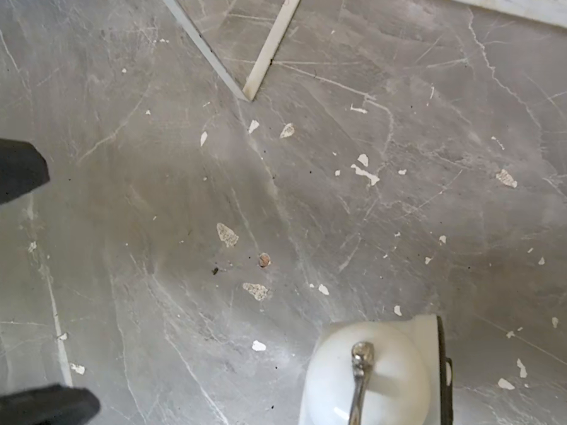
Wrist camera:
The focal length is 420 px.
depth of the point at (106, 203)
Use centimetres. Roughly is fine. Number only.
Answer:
38
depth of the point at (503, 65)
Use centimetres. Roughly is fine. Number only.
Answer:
31
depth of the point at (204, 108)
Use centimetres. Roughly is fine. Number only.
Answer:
38
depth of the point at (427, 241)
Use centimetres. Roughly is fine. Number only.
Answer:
29
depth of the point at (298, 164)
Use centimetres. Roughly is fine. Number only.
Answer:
34
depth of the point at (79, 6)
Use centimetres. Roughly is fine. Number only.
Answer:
46
